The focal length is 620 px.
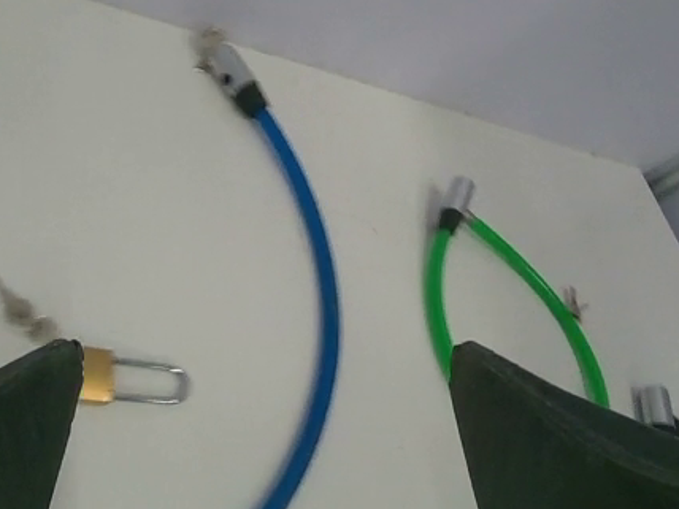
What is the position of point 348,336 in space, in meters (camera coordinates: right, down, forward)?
(0.005, 0.059, 0.440)

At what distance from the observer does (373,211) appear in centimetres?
52.6

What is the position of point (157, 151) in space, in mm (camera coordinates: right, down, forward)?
(-130, -73, 431)

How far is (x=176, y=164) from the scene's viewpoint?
1.428 feet

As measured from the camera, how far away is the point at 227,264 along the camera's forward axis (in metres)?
0.415

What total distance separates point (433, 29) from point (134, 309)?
38.3 cm

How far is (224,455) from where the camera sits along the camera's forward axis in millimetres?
345

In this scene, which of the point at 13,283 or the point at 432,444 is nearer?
the point at 13,283

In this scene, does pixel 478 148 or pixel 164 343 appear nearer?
pixel 164 343

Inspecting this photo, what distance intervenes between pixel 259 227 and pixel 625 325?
41.0 cm

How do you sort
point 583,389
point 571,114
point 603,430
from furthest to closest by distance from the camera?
point 571,114 > point 583,389 > point 603,430

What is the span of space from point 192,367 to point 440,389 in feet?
0.637

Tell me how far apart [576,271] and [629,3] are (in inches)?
10.05

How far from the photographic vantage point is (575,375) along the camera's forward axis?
56.0cm

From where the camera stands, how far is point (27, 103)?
0.392 meters

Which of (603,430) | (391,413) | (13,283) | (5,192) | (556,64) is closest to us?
(603,430)

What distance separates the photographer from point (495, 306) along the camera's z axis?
548 mm

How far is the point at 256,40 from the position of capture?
0.542m

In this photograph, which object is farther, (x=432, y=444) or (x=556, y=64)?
(x=556, y=64)

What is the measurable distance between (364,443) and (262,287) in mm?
123

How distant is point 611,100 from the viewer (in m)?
0.731

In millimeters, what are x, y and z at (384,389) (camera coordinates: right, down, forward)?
(31, 95, 435)

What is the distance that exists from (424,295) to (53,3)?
36.3cm
